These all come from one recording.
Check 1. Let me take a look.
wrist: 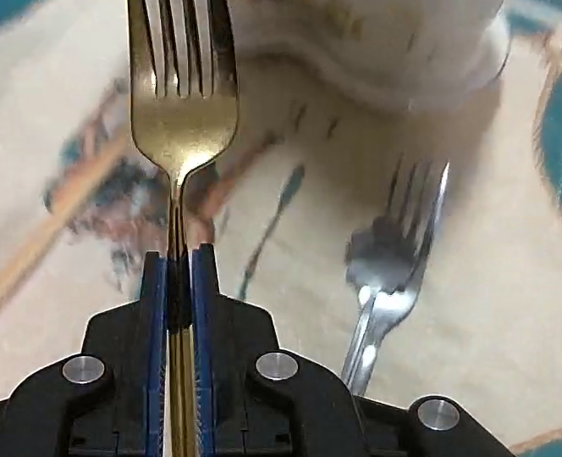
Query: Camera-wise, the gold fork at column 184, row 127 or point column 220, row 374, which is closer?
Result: point column 220, row 374
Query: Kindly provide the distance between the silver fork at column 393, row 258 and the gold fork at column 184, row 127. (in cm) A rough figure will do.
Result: 10
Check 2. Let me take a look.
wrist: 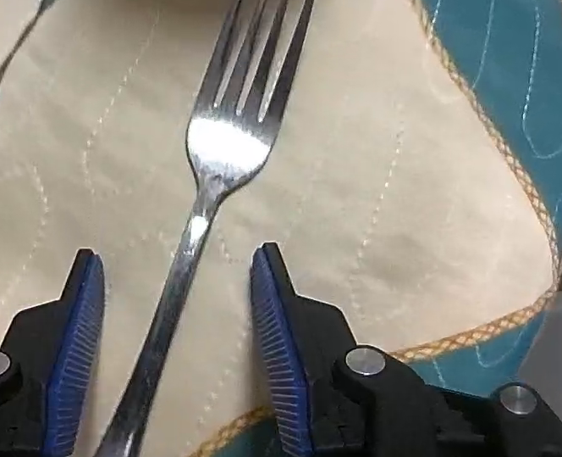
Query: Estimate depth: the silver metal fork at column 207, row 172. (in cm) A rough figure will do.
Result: 13
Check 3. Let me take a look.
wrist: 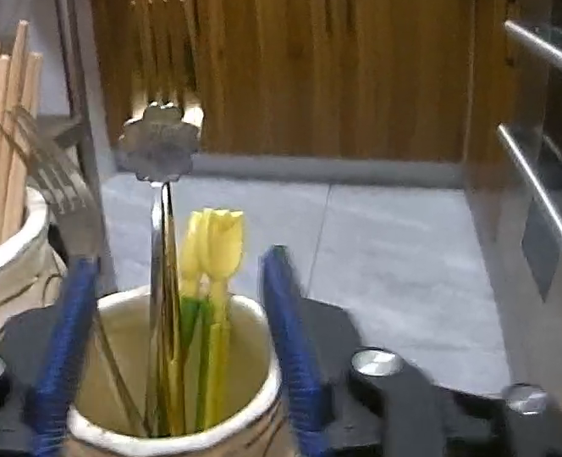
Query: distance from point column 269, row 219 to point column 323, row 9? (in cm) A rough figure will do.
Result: 63
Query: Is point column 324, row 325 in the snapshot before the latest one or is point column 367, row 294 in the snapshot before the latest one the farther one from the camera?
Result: point column 367, row 294 in the snapshot before the latest one
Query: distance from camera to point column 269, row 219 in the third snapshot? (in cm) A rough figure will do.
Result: 151
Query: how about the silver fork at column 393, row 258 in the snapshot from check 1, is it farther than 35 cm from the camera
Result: Nope
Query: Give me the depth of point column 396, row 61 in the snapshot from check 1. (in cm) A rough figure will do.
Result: 20
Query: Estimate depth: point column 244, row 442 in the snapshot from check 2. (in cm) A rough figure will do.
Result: 12
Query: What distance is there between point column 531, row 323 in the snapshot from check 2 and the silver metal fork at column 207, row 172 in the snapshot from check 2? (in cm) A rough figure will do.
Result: 10
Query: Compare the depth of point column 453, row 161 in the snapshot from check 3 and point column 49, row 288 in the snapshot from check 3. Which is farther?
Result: point column 453, row 161 in the snapshot from check 3
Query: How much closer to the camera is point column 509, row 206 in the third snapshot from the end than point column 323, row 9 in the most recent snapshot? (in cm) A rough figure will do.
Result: 121
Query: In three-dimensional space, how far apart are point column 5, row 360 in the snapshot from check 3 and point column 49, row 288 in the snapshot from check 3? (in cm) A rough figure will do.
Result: 10
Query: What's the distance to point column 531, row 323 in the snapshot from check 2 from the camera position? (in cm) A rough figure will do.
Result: 14
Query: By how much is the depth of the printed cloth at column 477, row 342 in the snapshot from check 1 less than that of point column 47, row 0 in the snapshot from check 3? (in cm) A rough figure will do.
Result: 107
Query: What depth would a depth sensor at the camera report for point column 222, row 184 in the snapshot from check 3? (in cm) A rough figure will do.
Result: 170
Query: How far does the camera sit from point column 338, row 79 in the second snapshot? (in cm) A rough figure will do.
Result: 14
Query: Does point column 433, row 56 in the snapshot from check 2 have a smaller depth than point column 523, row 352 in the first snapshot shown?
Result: Yep
